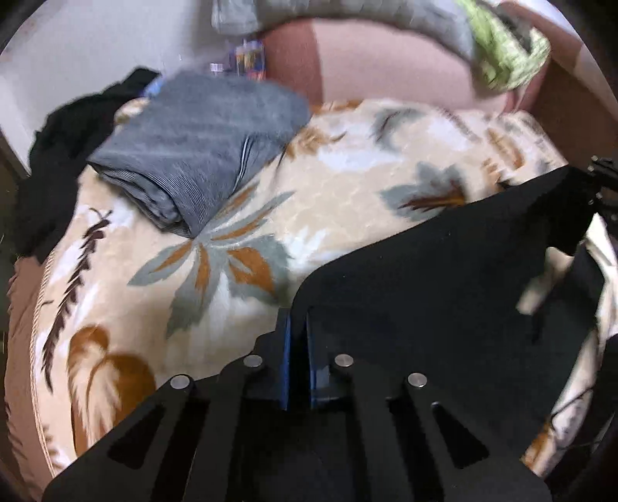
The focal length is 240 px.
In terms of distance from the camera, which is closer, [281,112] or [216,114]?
[216,114]

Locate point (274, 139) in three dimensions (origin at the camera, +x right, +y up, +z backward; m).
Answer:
(-0.026, 0.130, -0.254)

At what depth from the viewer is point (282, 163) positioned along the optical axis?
255 millimetres

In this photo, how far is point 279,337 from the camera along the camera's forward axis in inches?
3.77

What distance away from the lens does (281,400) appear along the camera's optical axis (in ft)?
0.203

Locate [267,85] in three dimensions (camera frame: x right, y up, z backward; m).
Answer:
(-0.041, 0.234, -0.274)

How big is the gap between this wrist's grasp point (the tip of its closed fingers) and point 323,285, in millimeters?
25

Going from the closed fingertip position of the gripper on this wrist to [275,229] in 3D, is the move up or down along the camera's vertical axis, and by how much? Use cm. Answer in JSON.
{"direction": "up", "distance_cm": 5.4}

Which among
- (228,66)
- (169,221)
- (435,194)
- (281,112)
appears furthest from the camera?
(228,66)

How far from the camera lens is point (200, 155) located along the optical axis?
19.7 centimetres

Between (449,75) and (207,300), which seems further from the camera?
(449,75)

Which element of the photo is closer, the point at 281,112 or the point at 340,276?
the point at 340,276

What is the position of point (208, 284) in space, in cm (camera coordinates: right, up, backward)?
(-7.1, -2.6, -18.3)

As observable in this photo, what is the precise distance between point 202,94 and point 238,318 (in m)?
0.292

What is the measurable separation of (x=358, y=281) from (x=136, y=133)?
12.19 inches

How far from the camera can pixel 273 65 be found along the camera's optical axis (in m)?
0.335

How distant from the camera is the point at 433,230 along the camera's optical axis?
163 mm

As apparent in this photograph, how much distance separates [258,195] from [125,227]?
156 millimetres

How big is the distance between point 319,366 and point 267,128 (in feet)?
0.847

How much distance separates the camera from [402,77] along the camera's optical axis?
1.194 ft

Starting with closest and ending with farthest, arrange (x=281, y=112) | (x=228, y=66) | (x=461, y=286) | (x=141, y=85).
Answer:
1. (x=461, y=286)
2. (x=281, y=112)
3. (x=228, y=66)
4. (x=141, y=85)

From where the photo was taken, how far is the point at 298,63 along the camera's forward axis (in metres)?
0.330

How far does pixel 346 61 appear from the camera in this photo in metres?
0.334

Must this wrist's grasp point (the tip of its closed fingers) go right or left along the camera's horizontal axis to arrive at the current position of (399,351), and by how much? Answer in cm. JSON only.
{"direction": "right", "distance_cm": 6.4}

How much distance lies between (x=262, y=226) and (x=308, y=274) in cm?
5.9

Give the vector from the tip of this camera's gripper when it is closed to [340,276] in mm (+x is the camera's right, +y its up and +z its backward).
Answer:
(28, 19, -17)

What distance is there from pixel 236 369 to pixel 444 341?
0.135 m
